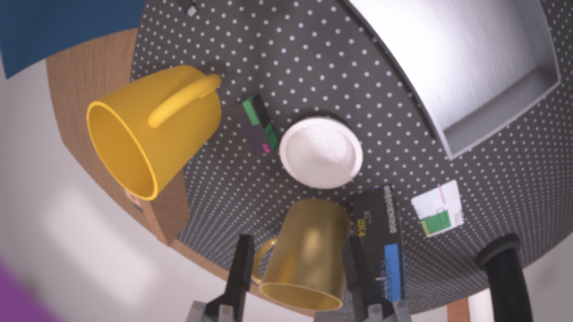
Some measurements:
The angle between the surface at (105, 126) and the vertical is 0°.
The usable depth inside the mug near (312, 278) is 4 inches.
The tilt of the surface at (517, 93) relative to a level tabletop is 90°.
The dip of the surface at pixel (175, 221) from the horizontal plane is 90°.
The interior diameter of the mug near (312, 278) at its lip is 3 inches.
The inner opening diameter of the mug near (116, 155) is 3 inches.
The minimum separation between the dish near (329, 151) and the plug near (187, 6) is 5 inches.
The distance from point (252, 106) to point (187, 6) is 4 inches.
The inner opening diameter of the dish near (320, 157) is 2 inches.
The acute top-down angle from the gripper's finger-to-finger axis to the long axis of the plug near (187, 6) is 54°.
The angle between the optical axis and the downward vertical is 40°.
